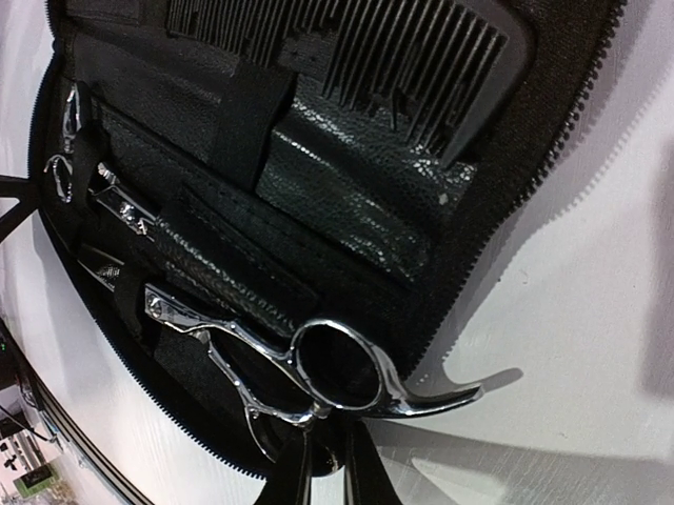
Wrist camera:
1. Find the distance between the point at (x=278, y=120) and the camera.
around 73 millimeters
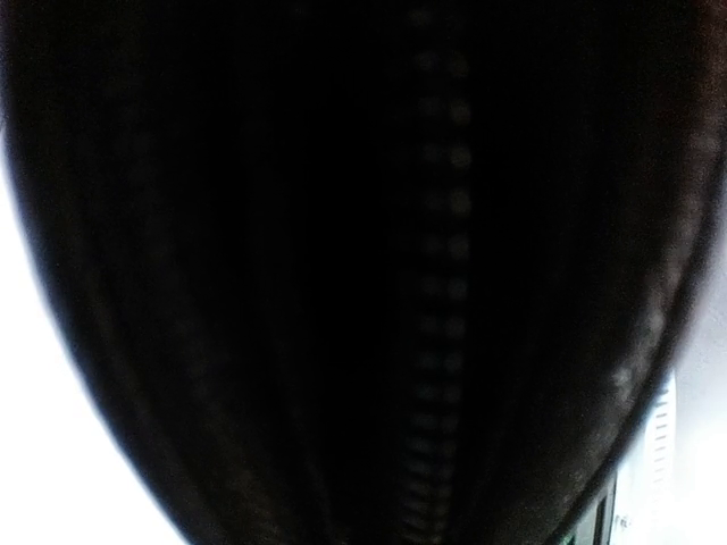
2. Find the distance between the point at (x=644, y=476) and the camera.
around 262 millimeters
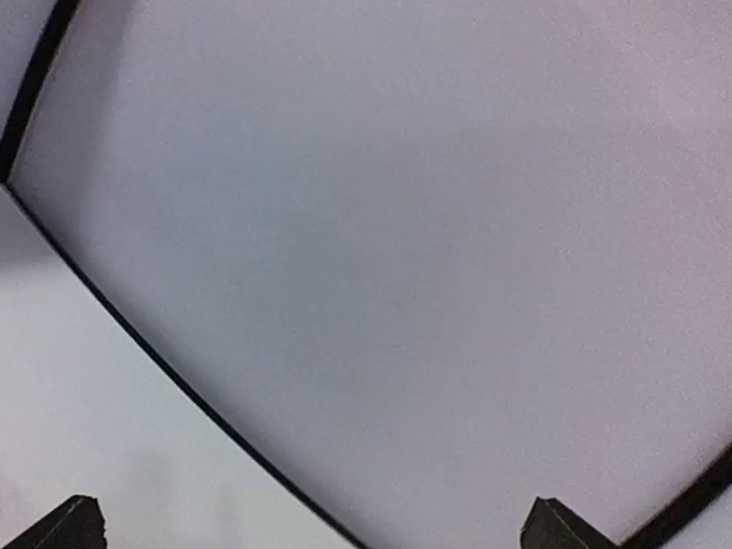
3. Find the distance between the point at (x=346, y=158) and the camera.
around 587 millimeters
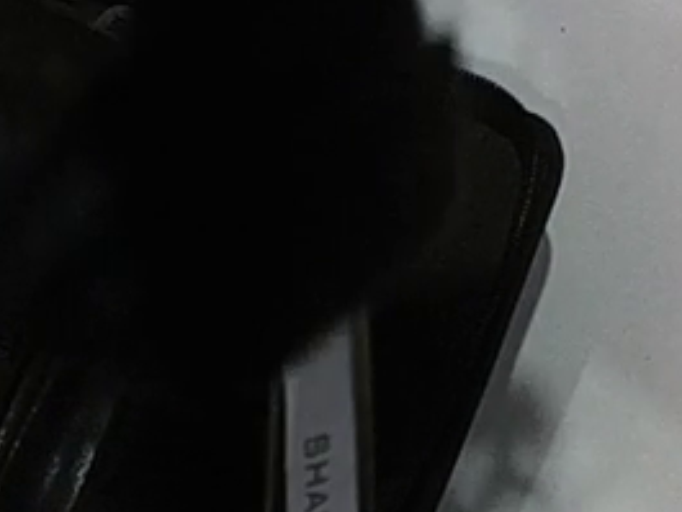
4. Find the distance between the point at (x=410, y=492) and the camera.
around 236 millimeters
